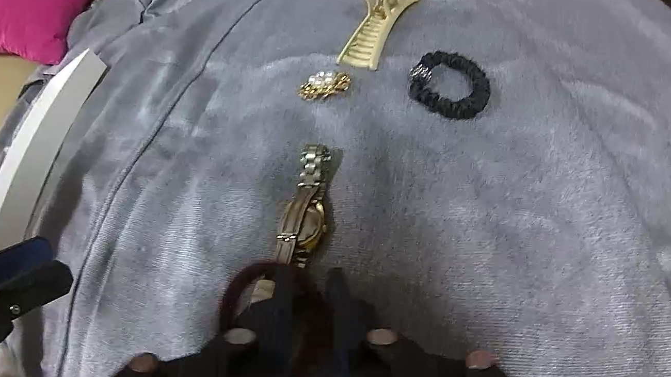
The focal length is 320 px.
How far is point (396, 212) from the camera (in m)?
0.144
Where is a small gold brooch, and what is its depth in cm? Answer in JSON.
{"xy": [324, 85], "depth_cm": 19.8}
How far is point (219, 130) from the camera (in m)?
0.221
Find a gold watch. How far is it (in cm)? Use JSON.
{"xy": [306, 221], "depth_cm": 15.4}
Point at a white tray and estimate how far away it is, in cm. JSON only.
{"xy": [37, 149], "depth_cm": 25.8}
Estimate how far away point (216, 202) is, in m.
0.181
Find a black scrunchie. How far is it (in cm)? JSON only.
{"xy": [450, 85], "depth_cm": 17.5}
